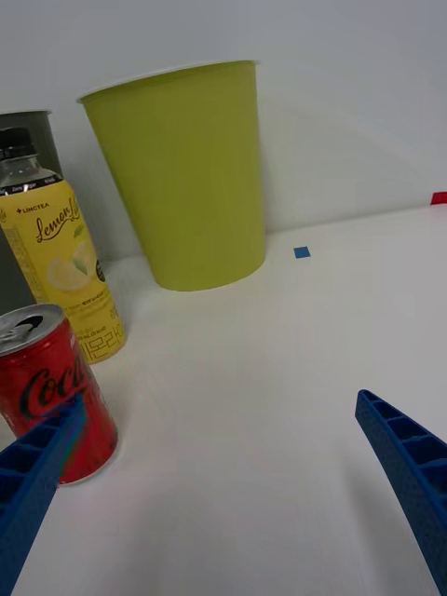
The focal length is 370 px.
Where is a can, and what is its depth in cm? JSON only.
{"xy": [41, 360], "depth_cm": 19.0}
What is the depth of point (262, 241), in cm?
47.7
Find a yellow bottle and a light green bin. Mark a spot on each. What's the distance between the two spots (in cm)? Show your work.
Yellow bottle: at (42, 220), depth ≈ 28.3 cm
Light green bin: at (188, 164), depth ≈ 37.2 cm
Gap in the image plane ≈ 13.0 cm
Depth gap = 37.2 - 28.3 = 8.9 cm
Total distance = √(gap in the image plane² + depth gap²) = √(13.0² + 8.9²) = 15.8 cm
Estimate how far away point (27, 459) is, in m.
0.11
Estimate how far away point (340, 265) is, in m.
0.43
